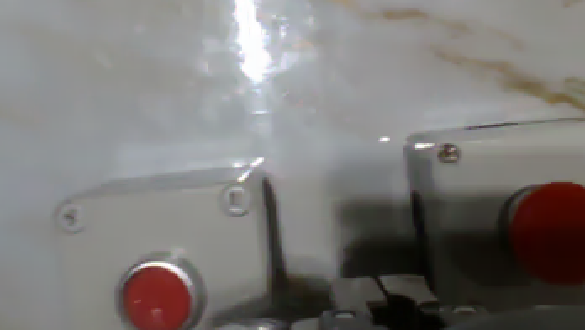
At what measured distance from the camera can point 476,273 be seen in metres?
0.216

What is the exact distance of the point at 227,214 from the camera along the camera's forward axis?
8.60 inches

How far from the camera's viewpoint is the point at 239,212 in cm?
21.8

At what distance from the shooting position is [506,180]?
0.706 feet

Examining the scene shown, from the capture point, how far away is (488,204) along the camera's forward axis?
21.6cm

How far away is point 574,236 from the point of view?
8.19 inches

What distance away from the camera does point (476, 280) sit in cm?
21.7
